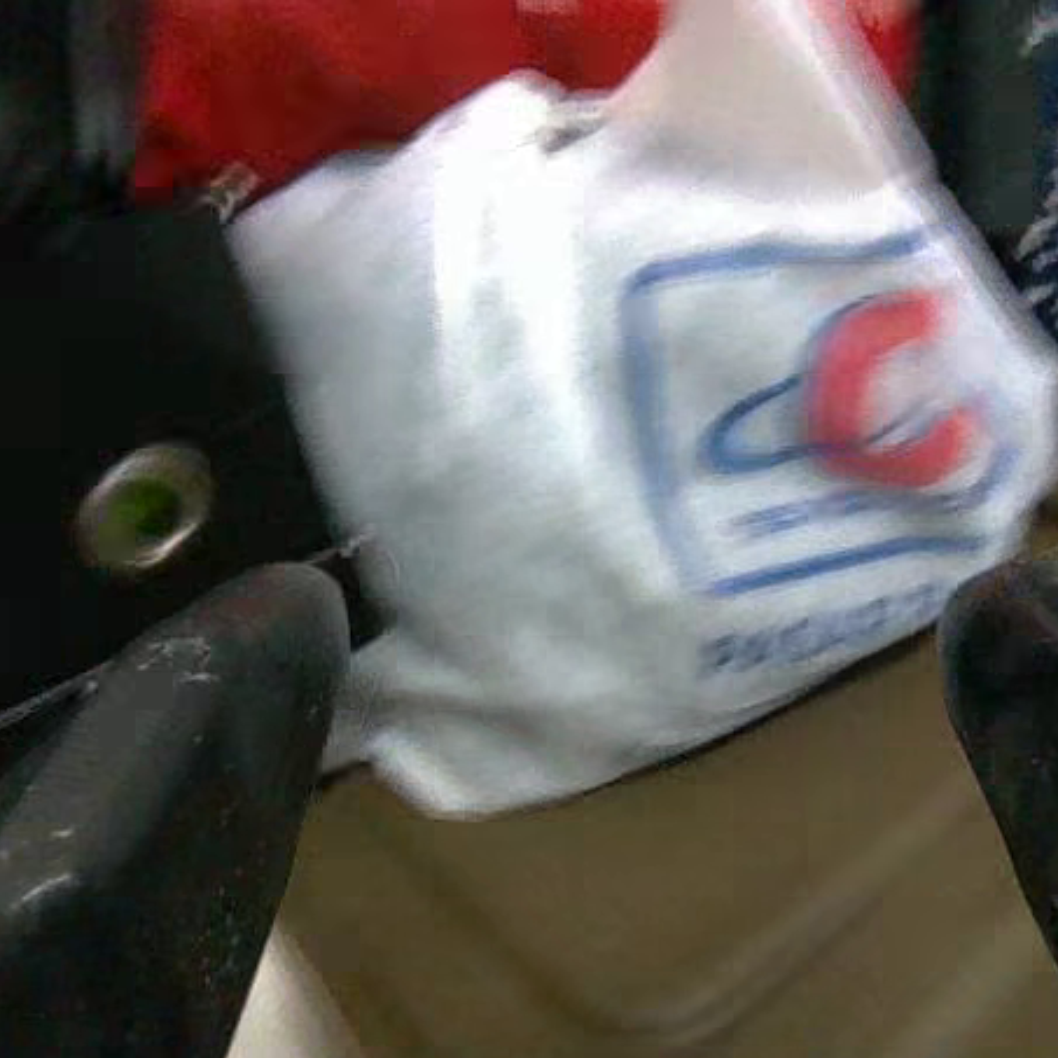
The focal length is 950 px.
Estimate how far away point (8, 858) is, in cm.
5.5
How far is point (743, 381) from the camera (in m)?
0.273
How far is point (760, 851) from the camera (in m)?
0.267
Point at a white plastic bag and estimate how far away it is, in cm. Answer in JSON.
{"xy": [746, 421], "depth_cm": 27.6}
